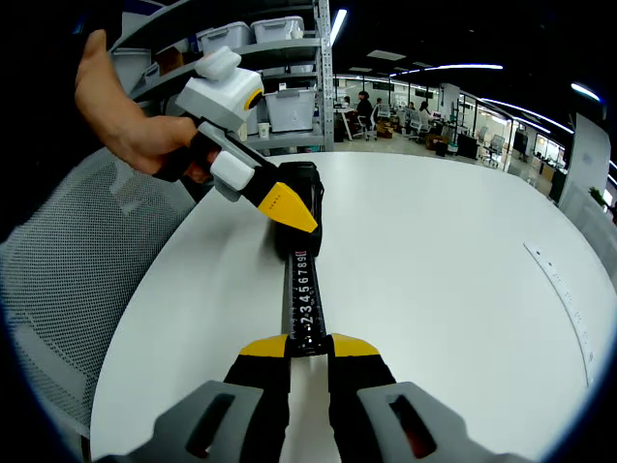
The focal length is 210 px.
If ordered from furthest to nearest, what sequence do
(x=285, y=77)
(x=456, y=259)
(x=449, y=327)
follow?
(x=285, y=77), (x=456, y=259), (x=449, y=327)

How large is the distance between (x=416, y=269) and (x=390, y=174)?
0.279 meters

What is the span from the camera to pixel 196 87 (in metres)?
0.133

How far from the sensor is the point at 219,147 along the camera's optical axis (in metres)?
0.153

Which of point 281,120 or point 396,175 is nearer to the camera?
point 396,175

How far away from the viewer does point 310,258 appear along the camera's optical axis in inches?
7.02

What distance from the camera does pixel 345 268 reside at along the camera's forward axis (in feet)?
0.656

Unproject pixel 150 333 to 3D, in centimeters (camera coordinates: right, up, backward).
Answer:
(-15.4, -9.7, -13.5)

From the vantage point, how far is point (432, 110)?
13.484ft

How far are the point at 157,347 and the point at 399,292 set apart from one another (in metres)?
0.232

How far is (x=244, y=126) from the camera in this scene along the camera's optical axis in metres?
0.980

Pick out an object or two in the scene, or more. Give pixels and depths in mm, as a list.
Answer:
- case (310, 181): 190 mm

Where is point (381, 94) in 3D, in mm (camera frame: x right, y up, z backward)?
(2127, 4092, -4806)

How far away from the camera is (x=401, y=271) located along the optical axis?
0.190 meters

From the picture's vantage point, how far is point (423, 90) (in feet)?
14.332

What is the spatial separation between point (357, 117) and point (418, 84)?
9.648 ft

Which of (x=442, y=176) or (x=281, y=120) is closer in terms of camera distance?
(x=442, y=176)

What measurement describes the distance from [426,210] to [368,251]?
0.149 m
